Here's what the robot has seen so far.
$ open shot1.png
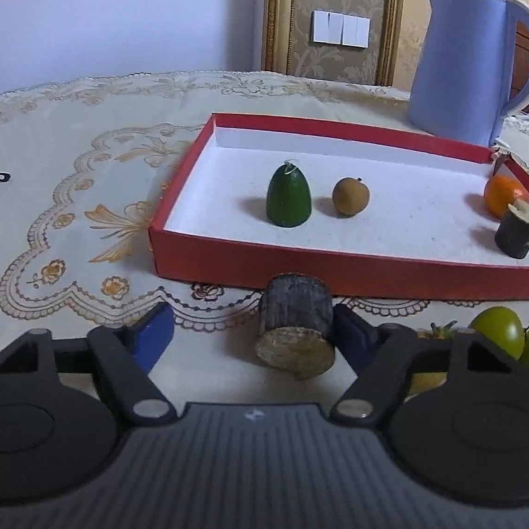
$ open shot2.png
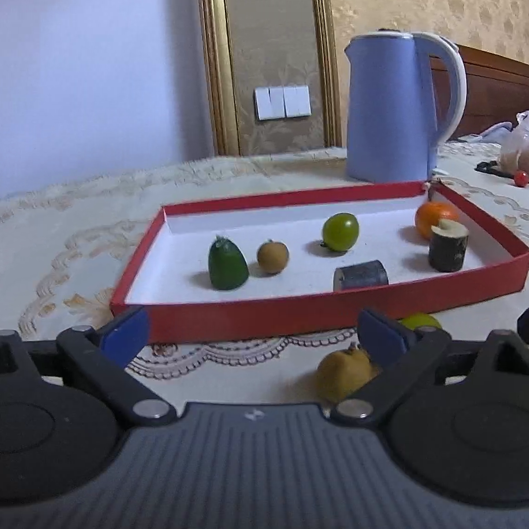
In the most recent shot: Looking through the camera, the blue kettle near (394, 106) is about 44.7 cm away.
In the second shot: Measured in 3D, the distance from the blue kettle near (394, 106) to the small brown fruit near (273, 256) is 31.8 cm.
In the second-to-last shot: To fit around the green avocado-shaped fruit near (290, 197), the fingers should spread 2.9 cm.
